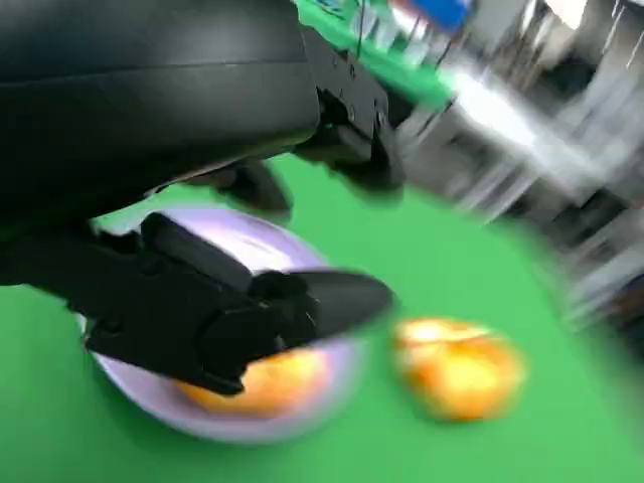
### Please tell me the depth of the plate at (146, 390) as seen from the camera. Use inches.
8.7 in

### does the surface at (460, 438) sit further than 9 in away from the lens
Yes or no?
Yes

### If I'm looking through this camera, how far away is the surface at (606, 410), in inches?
17.5 in

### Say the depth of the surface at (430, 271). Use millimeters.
493 mm

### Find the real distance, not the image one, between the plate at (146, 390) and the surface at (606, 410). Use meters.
0.486 m

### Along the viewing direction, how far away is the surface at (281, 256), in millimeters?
369 mm

